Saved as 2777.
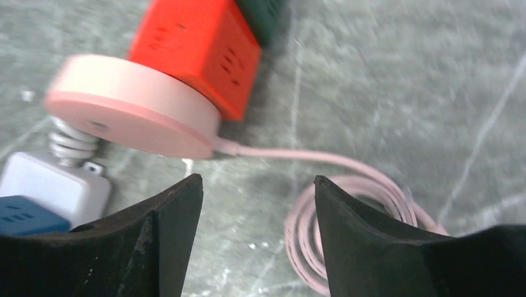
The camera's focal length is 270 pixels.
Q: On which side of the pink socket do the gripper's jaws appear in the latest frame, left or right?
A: right
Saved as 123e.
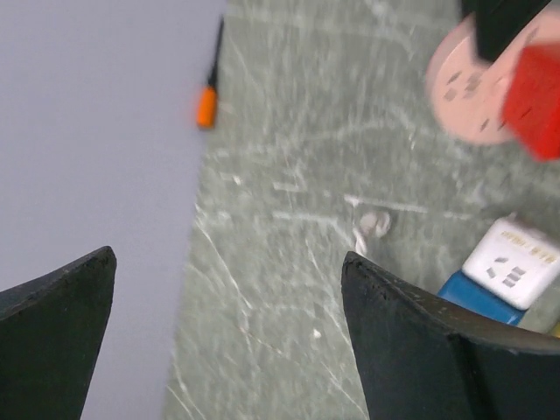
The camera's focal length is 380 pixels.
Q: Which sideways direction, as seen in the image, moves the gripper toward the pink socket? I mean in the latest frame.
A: right
